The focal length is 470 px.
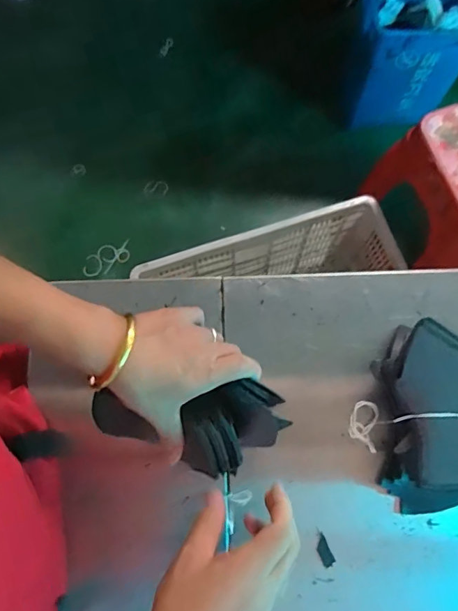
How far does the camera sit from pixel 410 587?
42.3 centimetres

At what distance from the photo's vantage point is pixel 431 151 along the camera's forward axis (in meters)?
0.963

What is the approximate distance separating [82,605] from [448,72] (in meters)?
1.436

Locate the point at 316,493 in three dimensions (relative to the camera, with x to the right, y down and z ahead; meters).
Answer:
(0.088, 0.189, 0.465)

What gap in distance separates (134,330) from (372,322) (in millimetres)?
260

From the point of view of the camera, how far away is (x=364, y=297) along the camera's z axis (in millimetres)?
506

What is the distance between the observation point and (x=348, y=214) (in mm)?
1161

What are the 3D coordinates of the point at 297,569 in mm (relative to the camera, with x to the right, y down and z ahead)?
(64, 247, 430)

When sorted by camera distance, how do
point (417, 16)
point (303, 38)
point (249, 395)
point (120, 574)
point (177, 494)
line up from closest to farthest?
point (249, 395) < point (120, 574) < point (177, 494) < point (417, 16) < point (303, 38)

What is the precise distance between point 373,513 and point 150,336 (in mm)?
275

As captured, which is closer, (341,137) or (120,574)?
(120,574)

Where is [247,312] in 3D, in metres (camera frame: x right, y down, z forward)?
(0.020, 0.008, 0.509)

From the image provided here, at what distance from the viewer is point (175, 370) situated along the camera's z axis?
37.5 cm

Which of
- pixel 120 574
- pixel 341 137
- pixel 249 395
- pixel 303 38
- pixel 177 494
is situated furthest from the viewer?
pixel 303 38

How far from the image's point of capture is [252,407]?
415mm

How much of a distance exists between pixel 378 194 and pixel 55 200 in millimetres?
919

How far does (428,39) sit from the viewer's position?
46.65 inches

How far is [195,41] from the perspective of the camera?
1819mm

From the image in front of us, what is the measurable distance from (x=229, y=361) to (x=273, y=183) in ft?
4.374

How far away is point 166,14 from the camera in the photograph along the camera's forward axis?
5.949ft

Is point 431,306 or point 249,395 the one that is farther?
point 431,306

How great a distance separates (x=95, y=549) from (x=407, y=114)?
4.631 ft

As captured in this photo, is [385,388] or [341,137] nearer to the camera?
[385,388]
